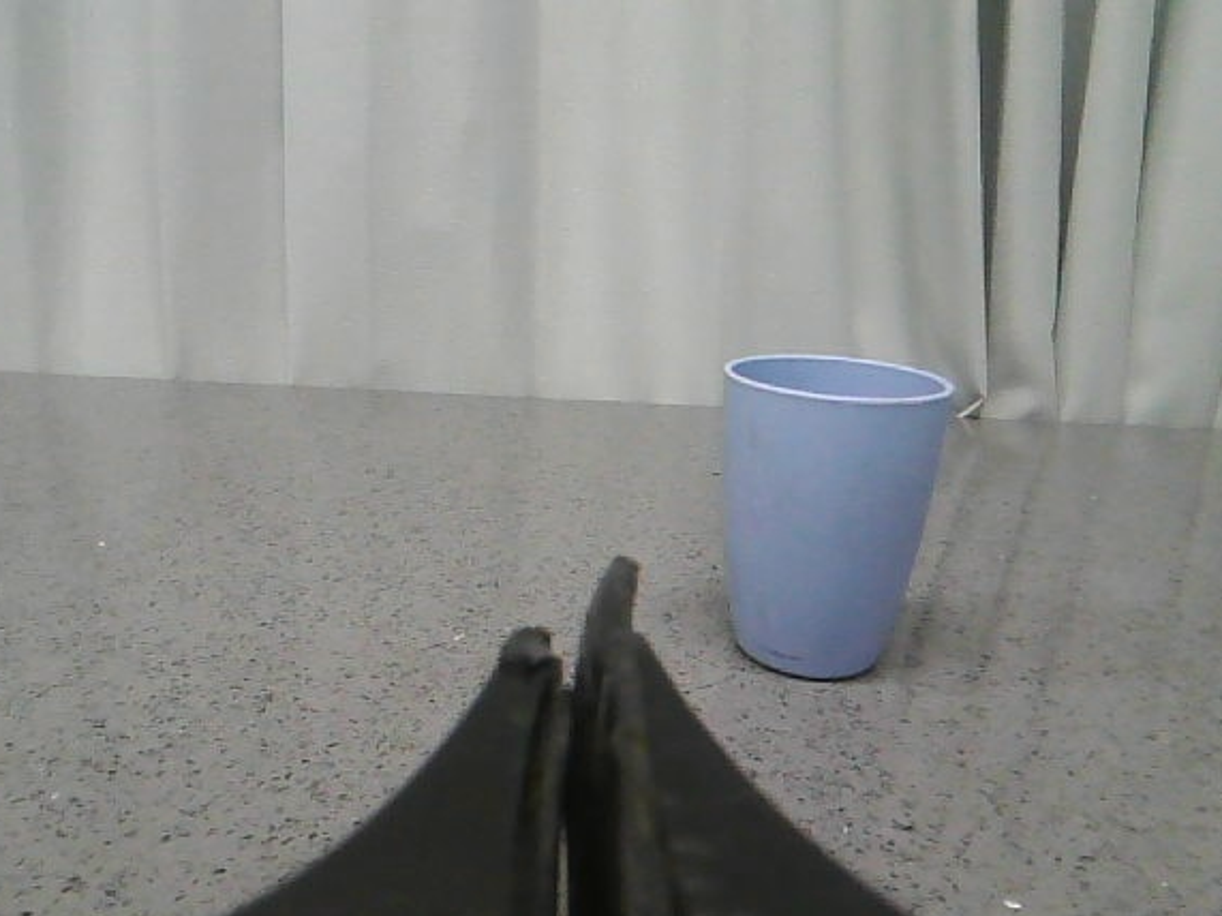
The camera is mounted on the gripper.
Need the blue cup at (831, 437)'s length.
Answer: About 12.1 cm
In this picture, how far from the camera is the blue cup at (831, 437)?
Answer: About 33.8 cm
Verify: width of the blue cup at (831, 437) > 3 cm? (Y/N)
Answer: Y
